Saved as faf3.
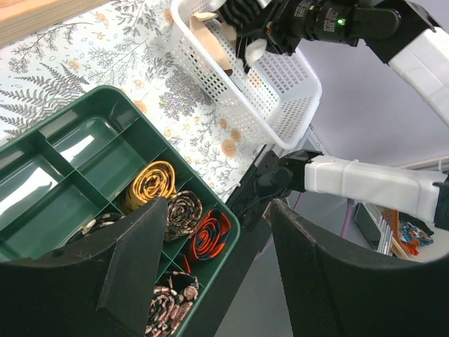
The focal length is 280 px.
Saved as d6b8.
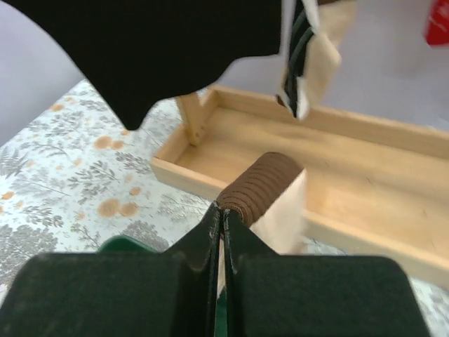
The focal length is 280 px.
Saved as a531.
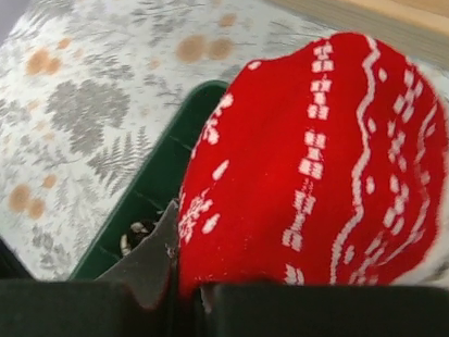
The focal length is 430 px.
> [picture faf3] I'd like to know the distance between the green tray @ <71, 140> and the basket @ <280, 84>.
51 centimeters
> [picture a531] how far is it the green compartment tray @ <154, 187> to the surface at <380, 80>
31 centimeters
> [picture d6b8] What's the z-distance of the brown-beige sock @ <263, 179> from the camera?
15 centimeters
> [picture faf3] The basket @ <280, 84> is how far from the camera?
70 centimeters
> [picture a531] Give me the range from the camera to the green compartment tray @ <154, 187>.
39 centimeters
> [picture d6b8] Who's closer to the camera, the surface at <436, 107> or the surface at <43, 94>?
the surface at <436, 107>
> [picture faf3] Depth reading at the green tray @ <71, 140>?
40 centimeters
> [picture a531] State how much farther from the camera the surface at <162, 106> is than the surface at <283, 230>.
41 centimeters
